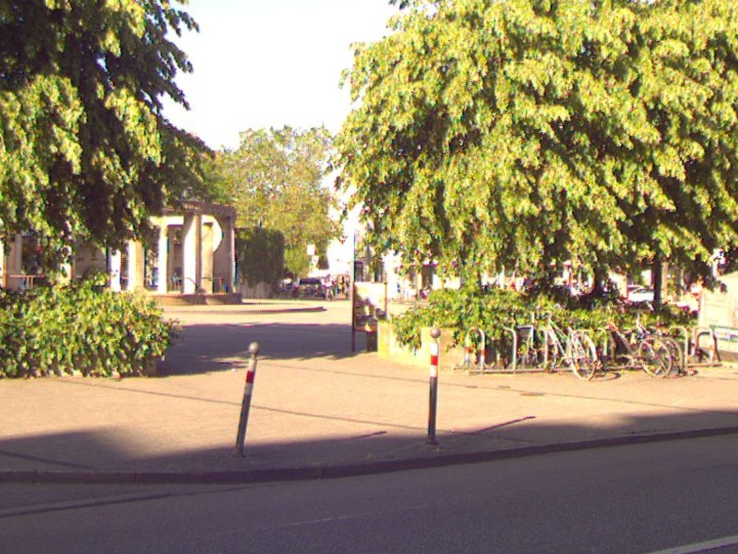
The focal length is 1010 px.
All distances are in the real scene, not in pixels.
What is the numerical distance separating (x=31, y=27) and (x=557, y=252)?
891 centimetres

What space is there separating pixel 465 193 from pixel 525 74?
195 cm

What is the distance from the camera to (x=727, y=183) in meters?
18.6

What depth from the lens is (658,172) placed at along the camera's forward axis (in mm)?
17699

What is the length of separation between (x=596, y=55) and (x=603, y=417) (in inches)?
308

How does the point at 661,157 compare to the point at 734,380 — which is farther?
the point at 661,157

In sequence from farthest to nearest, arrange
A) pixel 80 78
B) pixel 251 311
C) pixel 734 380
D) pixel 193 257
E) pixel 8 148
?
pixel 193 257, pixel 251 311, pixel 734 380, pixel 80 78, pixel 8 148

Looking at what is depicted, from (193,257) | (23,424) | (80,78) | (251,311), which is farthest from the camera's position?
(193,257)

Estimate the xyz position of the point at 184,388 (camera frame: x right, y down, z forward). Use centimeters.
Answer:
(-231, 134, 1246)

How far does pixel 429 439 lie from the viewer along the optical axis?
9488mm

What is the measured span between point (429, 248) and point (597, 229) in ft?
8.95

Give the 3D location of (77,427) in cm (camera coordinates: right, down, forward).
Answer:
(-280, 138, 947)

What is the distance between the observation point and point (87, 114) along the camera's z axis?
13784mm

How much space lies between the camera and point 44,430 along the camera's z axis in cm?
926

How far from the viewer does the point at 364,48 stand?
17.7 meters

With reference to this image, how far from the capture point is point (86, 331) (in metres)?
13.6

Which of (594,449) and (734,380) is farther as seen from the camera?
(734,380)

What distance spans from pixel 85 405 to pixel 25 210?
12.4 ft

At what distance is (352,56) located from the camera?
56.8ft

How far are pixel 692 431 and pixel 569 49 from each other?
7922 mm

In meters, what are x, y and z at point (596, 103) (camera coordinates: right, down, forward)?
(3.50, -2.59, 15.97)

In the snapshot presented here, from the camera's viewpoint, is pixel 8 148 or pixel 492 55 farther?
pixel 492 55

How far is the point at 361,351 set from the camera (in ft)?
57.6
